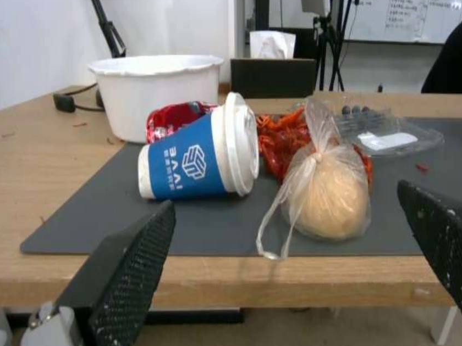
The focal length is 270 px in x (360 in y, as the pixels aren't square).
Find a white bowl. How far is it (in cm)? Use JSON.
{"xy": [154, 89], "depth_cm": 39.7}
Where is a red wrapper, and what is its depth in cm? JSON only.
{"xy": [172, 119], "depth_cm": 36.2}
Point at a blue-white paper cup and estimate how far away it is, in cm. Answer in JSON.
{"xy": [198, 152], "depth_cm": 28.0}
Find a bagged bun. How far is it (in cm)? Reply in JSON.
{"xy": [328, 196], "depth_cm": 24.8}
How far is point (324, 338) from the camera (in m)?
1.129
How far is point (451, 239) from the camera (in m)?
0.085
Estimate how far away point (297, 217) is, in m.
0.257
